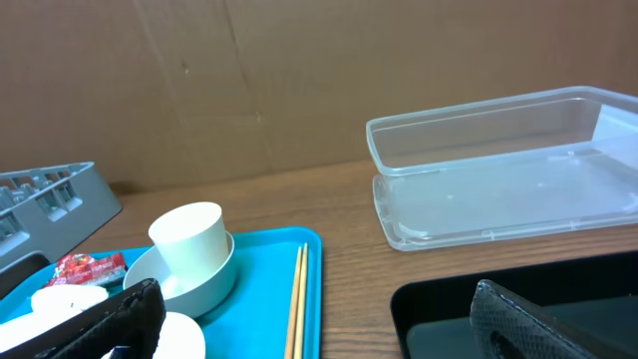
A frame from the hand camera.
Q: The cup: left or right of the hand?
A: Left
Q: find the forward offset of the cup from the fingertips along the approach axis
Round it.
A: 21 centimetres
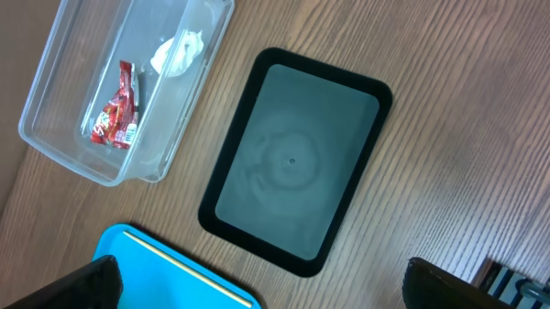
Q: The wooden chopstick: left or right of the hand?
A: Left
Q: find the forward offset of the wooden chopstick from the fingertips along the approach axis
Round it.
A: 26 centimetres
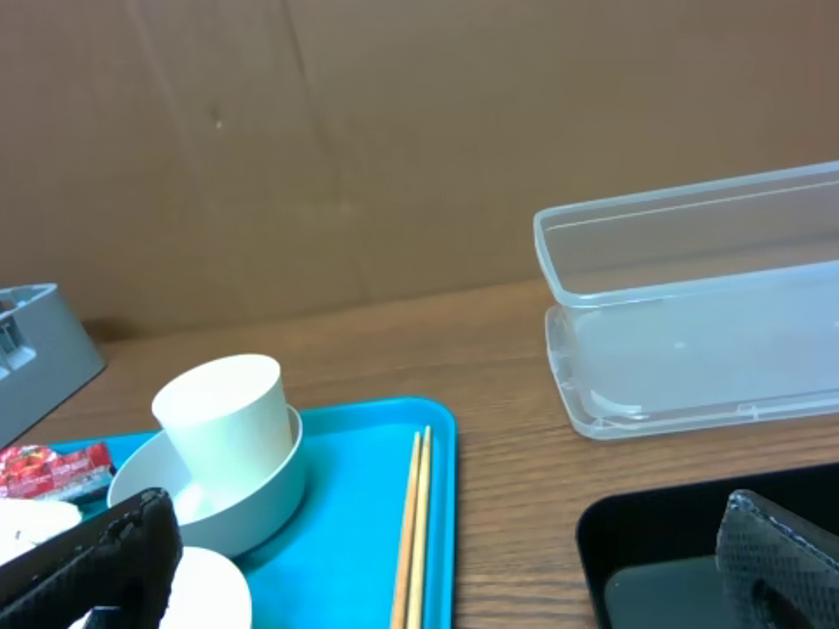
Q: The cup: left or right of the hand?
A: Left
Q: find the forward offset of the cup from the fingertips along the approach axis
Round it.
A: 21 centimetres
